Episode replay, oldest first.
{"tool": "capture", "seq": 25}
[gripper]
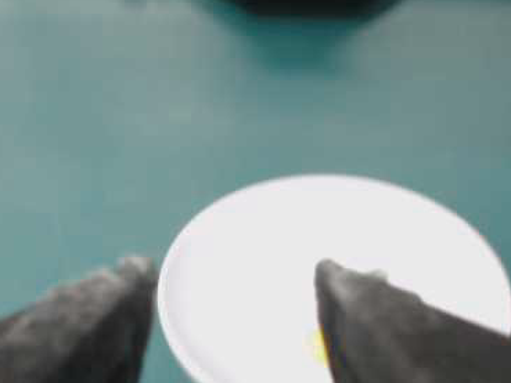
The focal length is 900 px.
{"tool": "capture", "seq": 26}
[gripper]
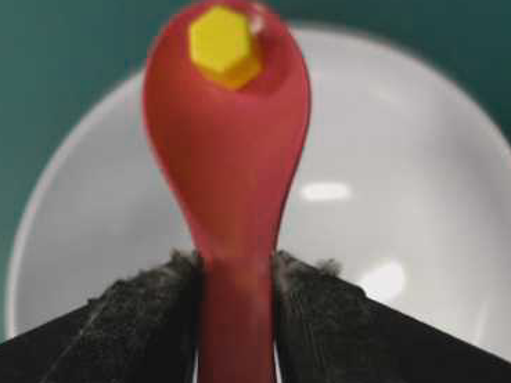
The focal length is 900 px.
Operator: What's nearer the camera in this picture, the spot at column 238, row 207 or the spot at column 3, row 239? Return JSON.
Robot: {"value": "spot at column 238, row 207"}
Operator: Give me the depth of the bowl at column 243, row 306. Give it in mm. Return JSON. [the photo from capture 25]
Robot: {"value_mm": 437}
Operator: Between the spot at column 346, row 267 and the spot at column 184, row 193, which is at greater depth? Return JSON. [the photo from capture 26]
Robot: {"value": "spot at column 346, row 267"}
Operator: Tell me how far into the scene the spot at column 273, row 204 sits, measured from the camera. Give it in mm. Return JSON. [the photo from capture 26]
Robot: {"value_mm": 173}
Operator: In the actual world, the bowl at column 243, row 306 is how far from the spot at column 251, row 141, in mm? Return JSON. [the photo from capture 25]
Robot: {"value_mm": 189}
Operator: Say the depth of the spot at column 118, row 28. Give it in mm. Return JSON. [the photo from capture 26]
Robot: {"value_mm": 379}
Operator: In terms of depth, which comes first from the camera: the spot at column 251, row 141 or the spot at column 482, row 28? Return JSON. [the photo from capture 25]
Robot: {"value": "spot at column 251, row 141"}
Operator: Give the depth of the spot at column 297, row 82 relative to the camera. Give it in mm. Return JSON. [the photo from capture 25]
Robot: {"value_mm": 664}
